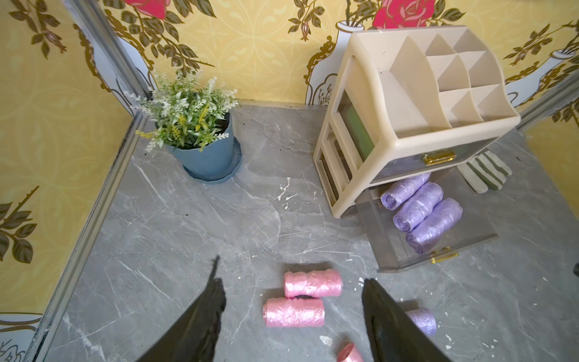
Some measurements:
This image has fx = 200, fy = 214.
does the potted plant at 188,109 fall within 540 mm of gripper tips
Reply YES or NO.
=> YES
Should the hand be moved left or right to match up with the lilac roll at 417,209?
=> right
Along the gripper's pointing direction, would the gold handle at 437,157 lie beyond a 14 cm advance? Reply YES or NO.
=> YES
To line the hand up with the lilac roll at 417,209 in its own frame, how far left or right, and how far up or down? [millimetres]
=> 210 mm to the right; 111 mm down
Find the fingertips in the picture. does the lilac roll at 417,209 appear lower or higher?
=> higher
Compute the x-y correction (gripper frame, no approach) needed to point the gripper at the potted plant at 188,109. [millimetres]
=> 165 mm to the left; 30 mm up
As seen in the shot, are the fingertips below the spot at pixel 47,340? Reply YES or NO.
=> NO
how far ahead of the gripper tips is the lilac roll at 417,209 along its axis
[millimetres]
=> 214 mm
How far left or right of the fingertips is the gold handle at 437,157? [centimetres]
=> 20.1 cm to the right
